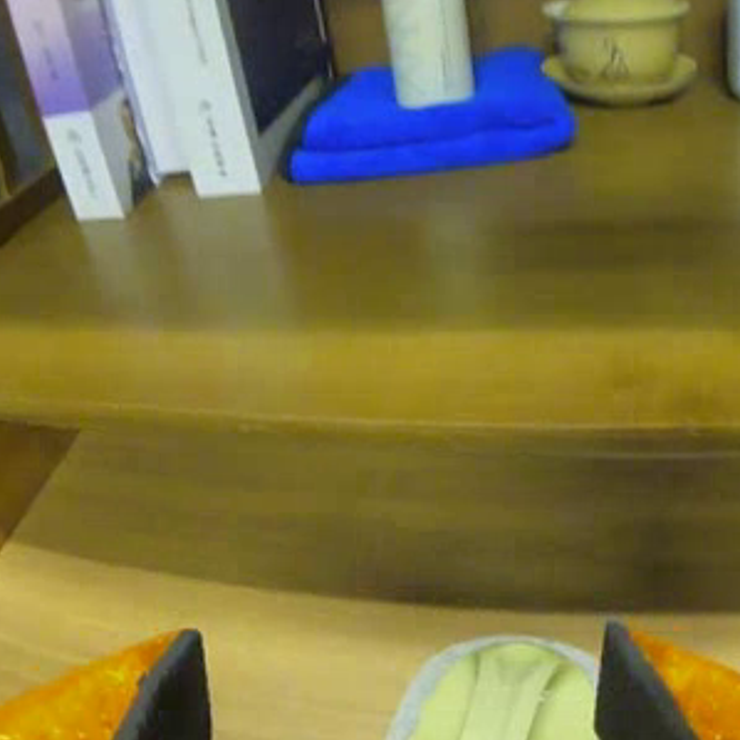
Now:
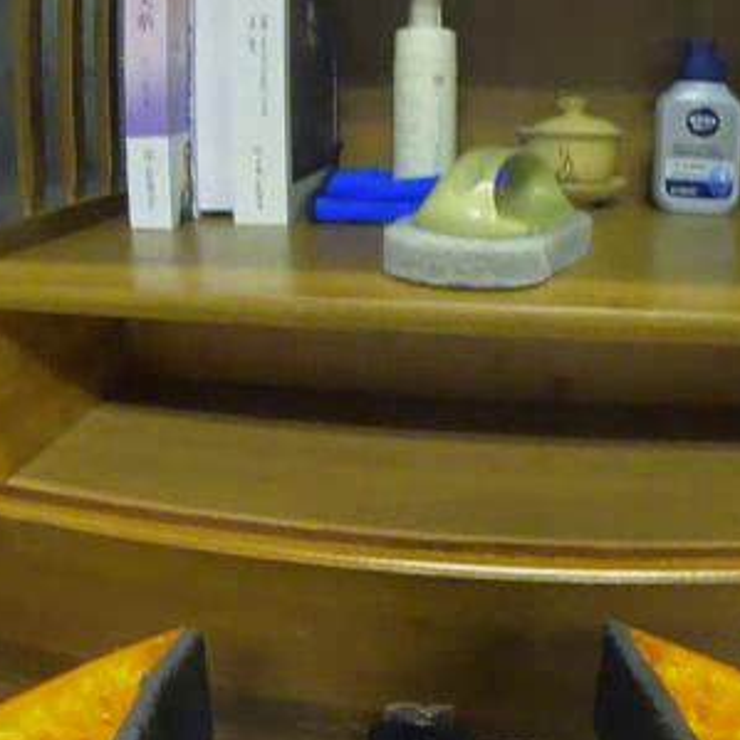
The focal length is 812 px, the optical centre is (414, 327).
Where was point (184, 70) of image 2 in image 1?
[96, 18]
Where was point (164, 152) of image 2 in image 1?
[90, 128]
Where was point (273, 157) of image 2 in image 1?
[226, 112]
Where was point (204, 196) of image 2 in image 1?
[160, 158]
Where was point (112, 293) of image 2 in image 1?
[29, 387]
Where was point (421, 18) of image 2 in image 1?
out of view
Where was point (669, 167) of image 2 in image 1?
out of view
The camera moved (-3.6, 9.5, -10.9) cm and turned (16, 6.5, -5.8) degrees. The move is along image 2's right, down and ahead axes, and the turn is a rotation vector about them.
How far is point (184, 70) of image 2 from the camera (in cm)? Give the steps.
In image 1: (96, 18)
Lens distortion: too large to triangulate
Estimated depth ≈ 46.4 cm
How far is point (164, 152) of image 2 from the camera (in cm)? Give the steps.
In image 1: (90, 128)
Lens distortion: too large to triangulate
Estimated depth ≈ 45.5 cm
